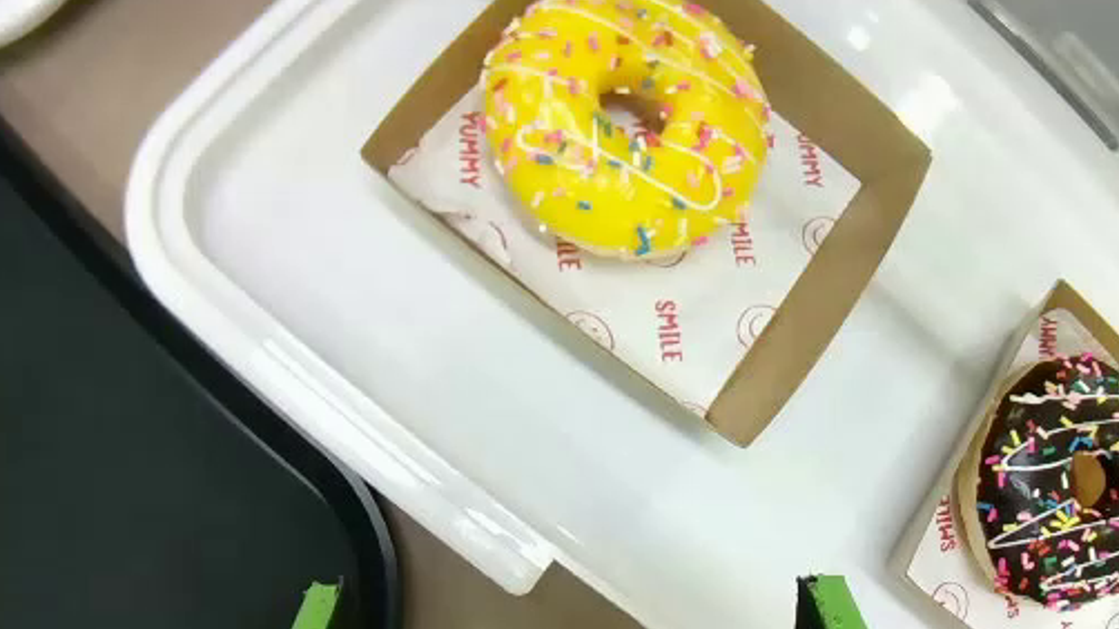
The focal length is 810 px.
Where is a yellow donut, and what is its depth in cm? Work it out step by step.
Pixel: (625, 192)
Edge pixels: (486, 95), (766, 148)
Apparent size = sqrt((766 - 486)^2 + (148 - 95)^2) = 285 px
Real size: about 8.4 cm
Distance = focal length * real size / apparent size = 810 * 8.4 / 285 = 23.9 cm
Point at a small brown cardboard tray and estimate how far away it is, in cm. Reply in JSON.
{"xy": [814, 92], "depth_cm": 26.0}
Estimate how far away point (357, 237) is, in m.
0.235
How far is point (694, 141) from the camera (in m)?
0.230
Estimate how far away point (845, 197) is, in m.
0.270
